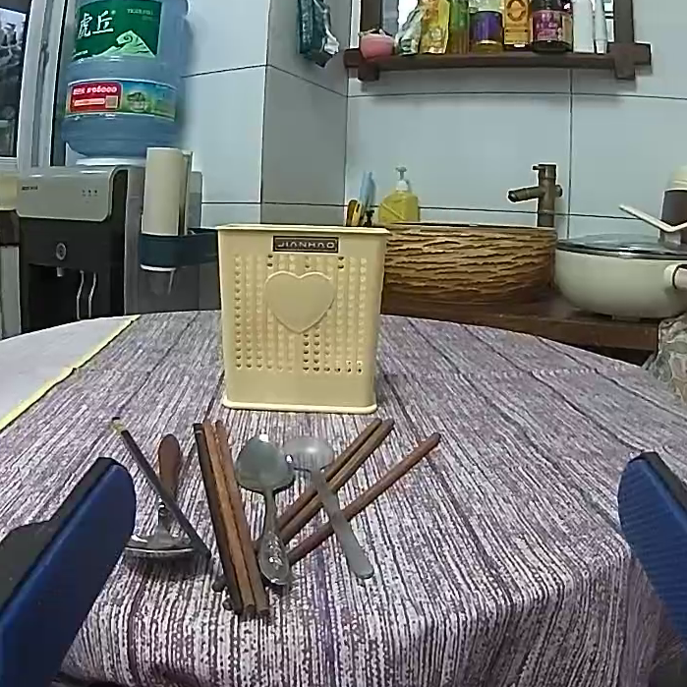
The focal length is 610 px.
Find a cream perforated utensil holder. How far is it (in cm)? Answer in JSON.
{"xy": [301, 289], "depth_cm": 49.0}
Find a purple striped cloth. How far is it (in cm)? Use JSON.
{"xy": [475, 679], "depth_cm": 23.2}
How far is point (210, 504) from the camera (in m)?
0.320
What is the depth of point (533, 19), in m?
1.276
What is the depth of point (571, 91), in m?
1.367
